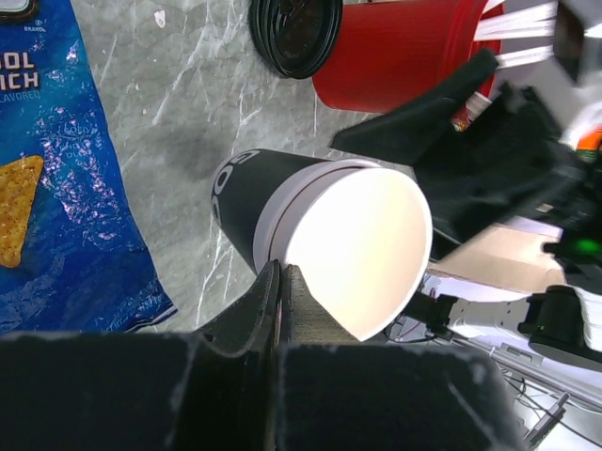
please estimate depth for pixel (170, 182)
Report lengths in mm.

284

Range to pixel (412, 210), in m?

0.176

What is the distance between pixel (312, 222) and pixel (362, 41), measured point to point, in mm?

263

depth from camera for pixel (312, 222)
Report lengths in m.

0.144

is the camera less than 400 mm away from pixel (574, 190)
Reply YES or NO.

YES.

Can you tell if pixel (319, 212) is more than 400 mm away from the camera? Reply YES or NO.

NO.

